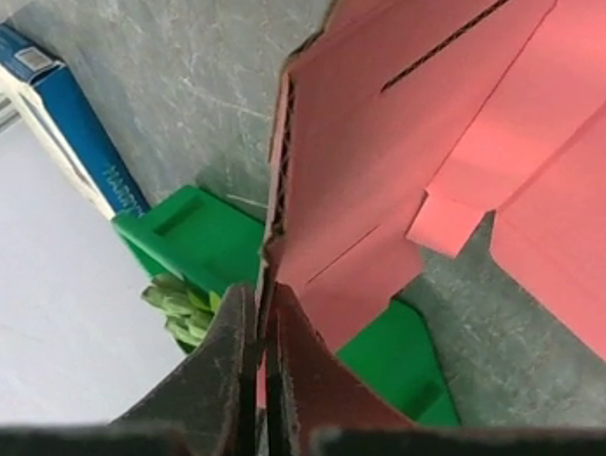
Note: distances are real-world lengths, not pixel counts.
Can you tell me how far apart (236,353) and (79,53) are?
0.421m

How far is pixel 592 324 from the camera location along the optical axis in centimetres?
23.3

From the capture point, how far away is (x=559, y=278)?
9.07 inches

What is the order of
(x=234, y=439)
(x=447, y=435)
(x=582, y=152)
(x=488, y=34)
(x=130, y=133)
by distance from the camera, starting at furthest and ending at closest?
(x=130, y=133)
(x=582, y=152)
(x=488, y=34)
(x=234, y=439)
(x=447, y=435)

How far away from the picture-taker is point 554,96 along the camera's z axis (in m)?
0.171

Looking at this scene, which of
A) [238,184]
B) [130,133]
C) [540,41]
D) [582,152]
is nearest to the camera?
[540,41]

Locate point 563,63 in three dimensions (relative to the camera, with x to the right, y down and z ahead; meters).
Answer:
(0.061, -0.038, 0.161)

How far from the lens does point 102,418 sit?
0.775 m

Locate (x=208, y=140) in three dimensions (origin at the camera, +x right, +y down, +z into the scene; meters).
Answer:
(-0.056, -0.051, 0.400)

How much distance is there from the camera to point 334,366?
99 mm

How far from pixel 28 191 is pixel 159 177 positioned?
1.216 ft

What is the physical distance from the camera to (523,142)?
0.621 ft

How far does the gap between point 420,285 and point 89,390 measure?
573mm

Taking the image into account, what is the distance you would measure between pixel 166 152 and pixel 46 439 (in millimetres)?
462

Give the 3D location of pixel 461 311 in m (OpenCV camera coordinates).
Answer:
(0.070, 0.037, 0.308)

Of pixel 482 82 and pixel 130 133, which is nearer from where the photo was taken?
pixel 482 82

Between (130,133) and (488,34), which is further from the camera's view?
(130,133)

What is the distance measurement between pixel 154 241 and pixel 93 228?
441mm

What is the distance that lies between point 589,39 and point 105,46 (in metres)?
0.334

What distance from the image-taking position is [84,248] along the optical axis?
0.825 meters

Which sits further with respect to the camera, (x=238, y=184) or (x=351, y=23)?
(x=238, y=184)

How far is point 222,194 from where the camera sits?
1.472ft

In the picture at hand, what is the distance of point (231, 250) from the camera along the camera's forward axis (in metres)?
0.408
